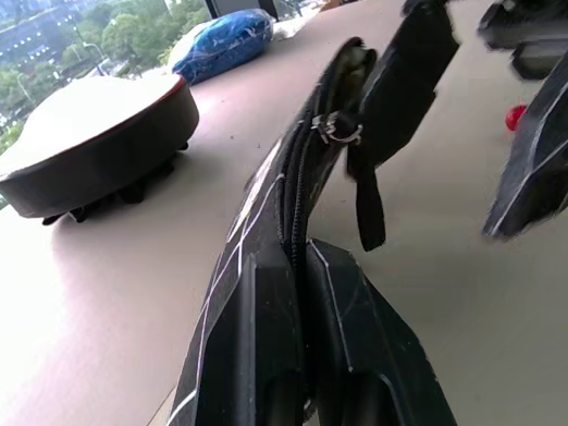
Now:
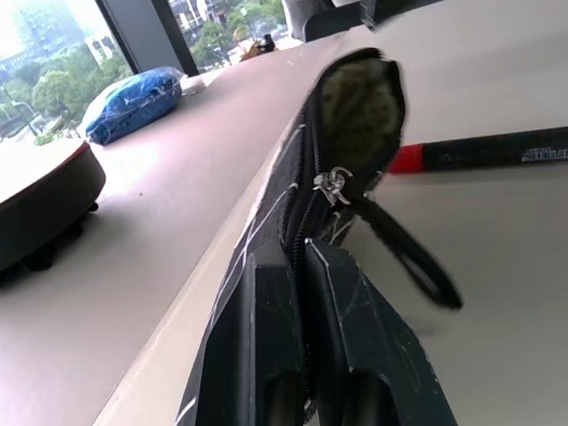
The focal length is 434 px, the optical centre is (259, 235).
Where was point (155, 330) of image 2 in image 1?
hidden
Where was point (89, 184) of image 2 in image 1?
[184, 122]
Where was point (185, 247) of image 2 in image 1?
hidden
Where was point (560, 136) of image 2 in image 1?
out of view
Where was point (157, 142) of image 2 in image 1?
[243, 86]
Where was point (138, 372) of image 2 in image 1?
hidden
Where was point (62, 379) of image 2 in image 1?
[164, 308]
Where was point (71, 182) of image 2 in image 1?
[169, 117]
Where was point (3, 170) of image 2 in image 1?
[103, 100]
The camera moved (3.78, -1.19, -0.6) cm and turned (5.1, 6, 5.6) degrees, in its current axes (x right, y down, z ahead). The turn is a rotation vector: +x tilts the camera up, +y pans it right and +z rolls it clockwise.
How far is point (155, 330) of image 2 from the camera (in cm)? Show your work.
In image 1: hidden, so can't triangulate
Depth ~ 25.4 cm
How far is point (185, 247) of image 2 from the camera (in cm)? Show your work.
In image 1: hidden, so can't triangulate
Depth ~ 31.6 cm
